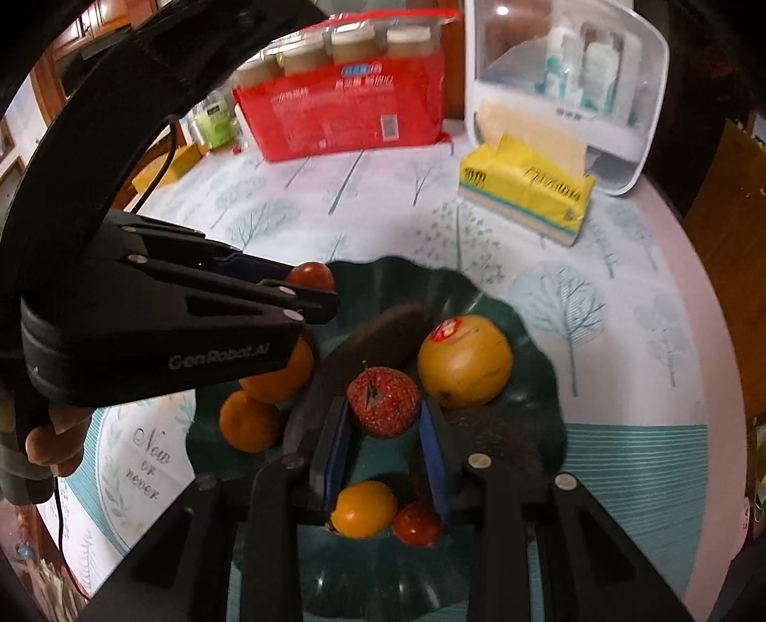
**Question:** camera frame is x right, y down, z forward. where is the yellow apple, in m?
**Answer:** (0.039, 0.015, 0.139)

